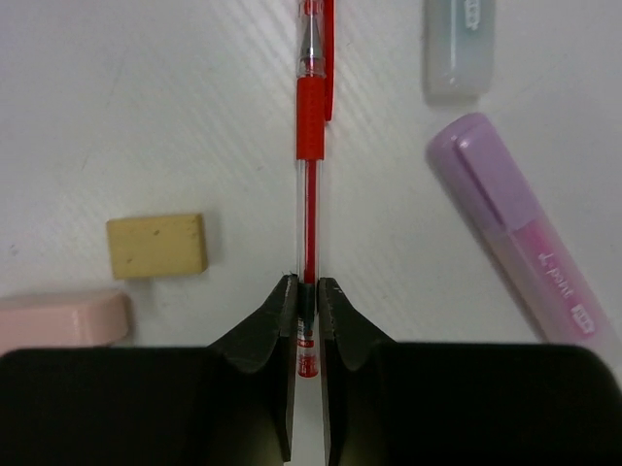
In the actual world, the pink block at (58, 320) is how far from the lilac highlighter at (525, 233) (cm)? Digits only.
16.6
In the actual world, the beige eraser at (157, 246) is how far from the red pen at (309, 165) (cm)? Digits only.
6.2
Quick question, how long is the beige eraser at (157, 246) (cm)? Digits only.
3.4
